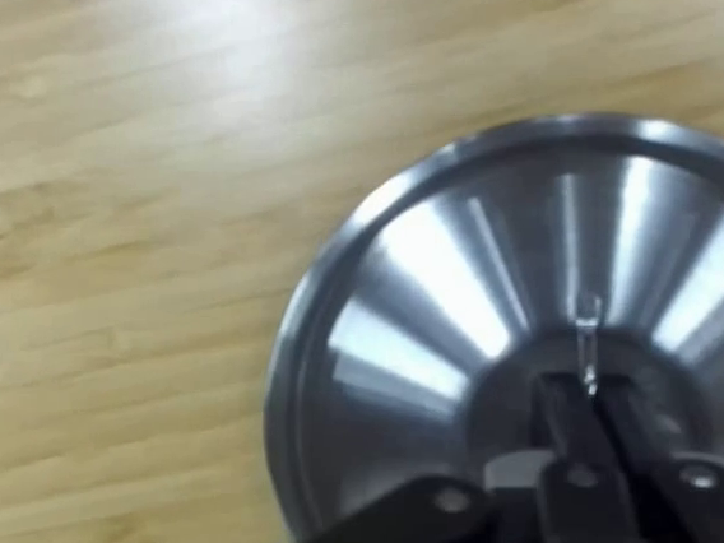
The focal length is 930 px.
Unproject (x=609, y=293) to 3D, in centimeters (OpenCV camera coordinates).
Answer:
(4.5, 0.4, 16.6)

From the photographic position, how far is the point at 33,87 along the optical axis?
186mm

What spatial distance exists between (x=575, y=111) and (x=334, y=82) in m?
0.045

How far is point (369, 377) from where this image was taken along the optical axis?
0.177 metres

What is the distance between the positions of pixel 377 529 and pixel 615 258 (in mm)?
77

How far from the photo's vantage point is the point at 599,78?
0.168 metres

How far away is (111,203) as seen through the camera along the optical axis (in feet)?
0.615

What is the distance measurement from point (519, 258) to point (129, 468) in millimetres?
93

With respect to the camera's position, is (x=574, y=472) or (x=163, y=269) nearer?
(x=574, y=472)

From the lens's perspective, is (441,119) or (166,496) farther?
(166,496)

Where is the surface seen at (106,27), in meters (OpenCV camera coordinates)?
(-0.047, -0.045, 0.181)

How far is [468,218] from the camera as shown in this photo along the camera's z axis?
0.170 meters

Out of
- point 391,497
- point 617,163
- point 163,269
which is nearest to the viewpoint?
point 391,497

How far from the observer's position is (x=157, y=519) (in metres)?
0.198

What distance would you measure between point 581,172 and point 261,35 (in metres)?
0.064

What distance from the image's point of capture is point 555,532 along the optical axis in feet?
0.349

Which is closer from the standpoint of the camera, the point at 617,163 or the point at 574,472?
the point at 574,472

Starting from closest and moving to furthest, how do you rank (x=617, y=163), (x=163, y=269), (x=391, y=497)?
(x=391, y=497)
(x=617, y=163)
(x=163, y=269)

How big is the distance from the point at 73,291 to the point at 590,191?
104 mm

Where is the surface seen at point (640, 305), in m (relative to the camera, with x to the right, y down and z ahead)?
(0.050, 0.006, 0.166)

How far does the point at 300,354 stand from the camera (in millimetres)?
180

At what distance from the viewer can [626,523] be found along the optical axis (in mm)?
110

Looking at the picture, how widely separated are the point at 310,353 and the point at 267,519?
40 mm
